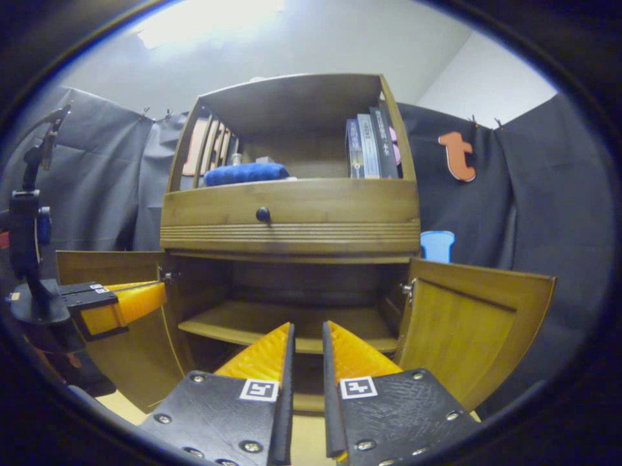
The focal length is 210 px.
Q: How far is the point at 427,166 from me, looking through this camera in inches? Format: JSON
A: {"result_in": 30.0}
Q: In this picture, how far from the camera is the point at 352,387 in inches? Format: JSON
A: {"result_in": 2.4}
Q: Relative to the camera, is the point at 269,223 farther off than the point at 361,105? Format: JSON
A: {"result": false}
Q: Tell me how far into the scene the point at 438,191 sits, measured from the camera. Give it in inches. Format: JSON
A: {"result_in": 29.2}
